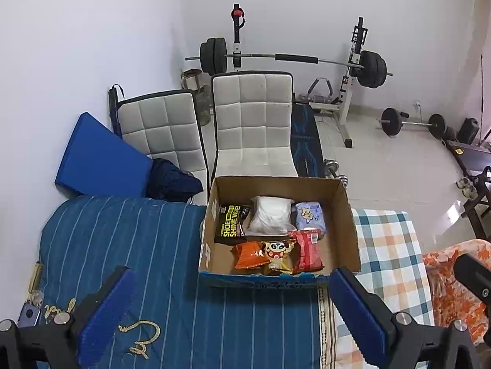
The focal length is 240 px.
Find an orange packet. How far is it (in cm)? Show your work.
Position in the image: (247, 254)
Opposite edges: (235, 256), (266, 254)
Span in pixels = √((266 - 235)² + (256 - 254)²) = 31 px
Actual span ≈ 6.8 cm
Distance from the camera = focal length · actual span / span in pixels = 240 · 6.8 / 31 = 52.6 cm
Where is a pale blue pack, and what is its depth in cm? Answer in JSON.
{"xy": [309, 216], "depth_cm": 57.8}
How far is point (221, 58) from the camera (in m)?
1.530
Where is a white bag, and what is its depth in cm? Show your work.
Position in the image: (270, 214)
Opposite edges: (270, 196), (270, 235)
Span in pixels = 235 - 196 = 39 px
Actual span ≈ 9.8 cm
Distance from the camera = focal length · actual span / span in pixels = 240 · 9.8 / 39 = 60.3 cm
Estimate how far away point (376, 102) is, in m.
2.002
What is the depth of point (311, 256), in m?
0.512
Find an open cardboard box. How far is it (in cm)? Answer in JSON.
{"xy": [343, 221], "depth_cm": 52.9}
